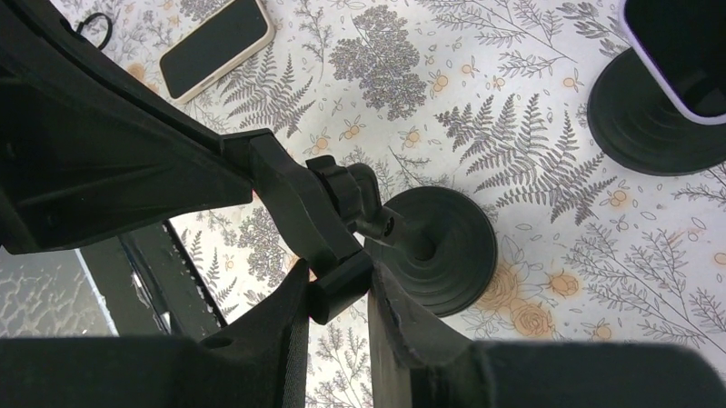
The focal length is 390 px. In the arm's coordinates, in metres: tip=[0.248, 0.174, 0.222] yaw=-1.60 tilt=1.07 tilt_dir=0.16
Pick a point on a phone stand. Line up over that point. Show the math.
Phone stand: at (647, 136)
Where the gripper would land: (342, 270)
Error right in the picture ≈ 0.174 m
Error up in the picture ≈ 0.107 m
Picture right, in the arm's axes = (cos(yaw), sin(yaw)) = (cos(-1.60), sin(-1.60)) = (-0.029, -1.000)
Picture up, in the arm's axes = (-sin(yaw), cos(yaw)) = (1.000, -0.029)
Move = error right × picture right + error up × picture up = 0.174 × (-0.029, -1.000) + 0.107 × (1.000, -0.029) = (0.102, -0.177) m
Goal = tip + move = (0.248, 0.174) + (0.102, -0.177) = (0.350, -0.003) m
Length of the move = √(0.102² + (-0.177)²) = 0.204 m
Lined up before moving (within 0.02 m)? 0.204 ≥ 0.02, so no
